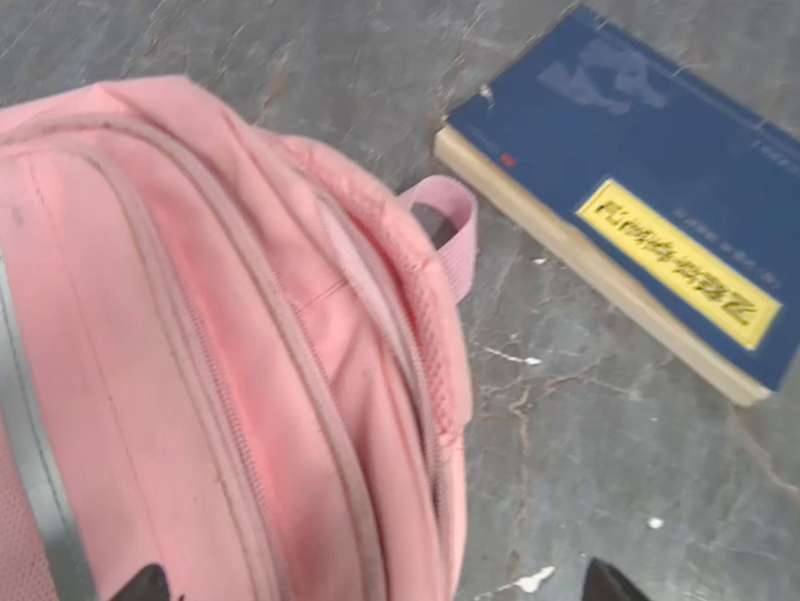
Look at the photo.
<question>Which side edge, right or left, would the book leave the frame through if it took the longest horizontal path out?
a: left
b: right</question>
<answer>a</answer>
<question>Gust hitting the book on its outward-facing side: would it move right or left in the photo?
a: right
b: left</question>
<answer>b</answer>
